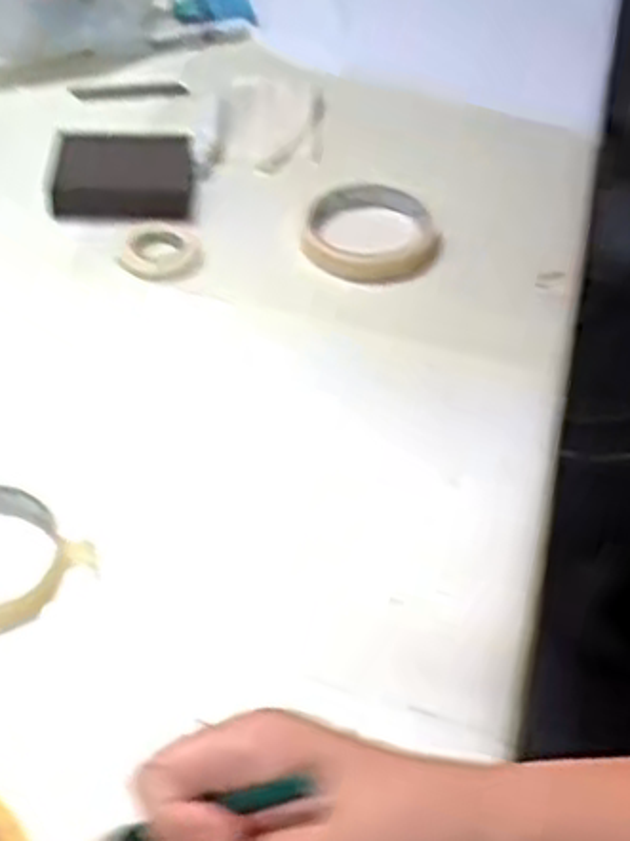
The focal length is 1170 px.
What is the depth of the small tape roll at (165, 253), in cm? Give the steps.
Endpoints: (119, 255), (203, 255)
Real size: about 5.6 cm
Size in the image = 203 - 119 = 84 px
Distance from the camera = focal length * real size / size in the image = 1170 * 5.6 / 84 = 78.0 cm
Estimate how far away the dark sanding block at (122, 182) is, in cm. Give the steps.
Endpoints: (51, 176), (194, 178)
Real size: about 9.9 cm
Size in the image = sqrt((194 - 51)^2 + (178 - 176)^2) = 143 px
Distance from the camera = focal length * real size / size in the image = 1170 * 9.9 / 143 = 81.0 cm
